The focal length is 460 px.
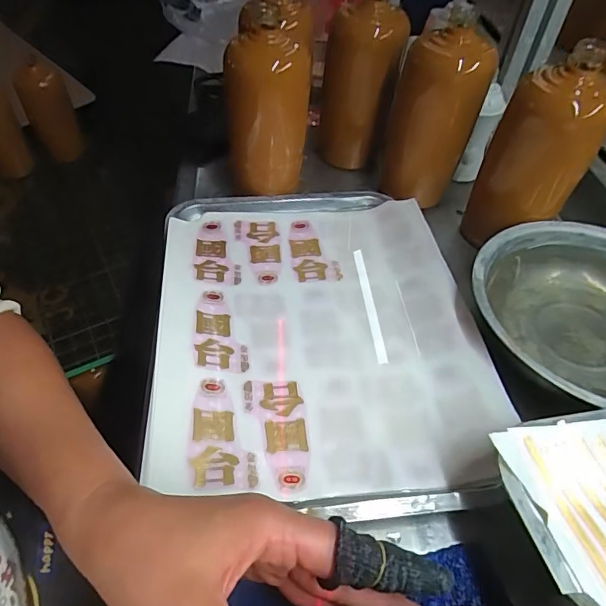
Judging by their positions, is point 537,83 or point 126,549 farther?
point 537,83

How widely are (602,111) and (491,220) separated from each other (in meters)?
0.13

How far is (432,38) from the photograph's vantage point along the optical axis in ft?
1.47

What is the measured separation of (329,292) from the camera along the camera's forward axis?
45.0 cm

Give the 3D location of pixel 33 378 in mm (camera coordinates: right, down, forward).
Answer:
(-174, 49, 277)

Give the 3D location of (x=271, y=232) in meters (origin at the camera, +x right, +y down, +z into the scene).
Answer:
(-0.037, -0.075, 0.497)

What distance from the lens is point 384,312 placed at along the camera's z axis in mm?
444

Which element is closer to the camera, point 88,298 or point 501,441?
point 501,441

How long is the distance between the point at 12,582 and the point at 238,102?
1.494ft

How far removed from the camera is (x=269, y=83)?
44.5 cm

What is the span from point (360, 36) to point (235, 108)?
16.7 cm

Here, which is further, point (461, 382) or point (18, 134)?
point (18, 134)

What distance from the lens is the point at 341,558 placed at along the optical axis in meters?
0.19

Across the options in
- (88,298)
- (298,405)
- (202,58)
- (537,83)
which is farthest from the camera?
(202,58)

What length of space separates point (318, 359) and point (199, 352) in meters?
0.10

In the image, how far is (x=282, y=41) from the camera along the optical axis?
0.44 m

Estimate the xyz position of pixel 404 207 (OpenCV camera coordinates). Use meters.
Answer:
(0.105, -0.101, 0.507)

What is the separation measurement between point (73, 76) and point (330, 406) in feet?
3.54

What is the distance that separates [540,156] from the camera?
0.44 meters

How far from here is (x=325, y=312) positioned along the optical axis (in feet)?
1.42

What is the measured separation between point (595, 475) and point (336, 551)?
0.632 feet

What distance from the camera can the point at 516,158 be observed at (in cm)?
46.4

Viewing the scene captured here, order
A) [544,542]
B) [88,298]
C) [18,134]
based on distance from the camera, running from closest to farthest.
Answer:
[544,542], [88,298], [18,134]
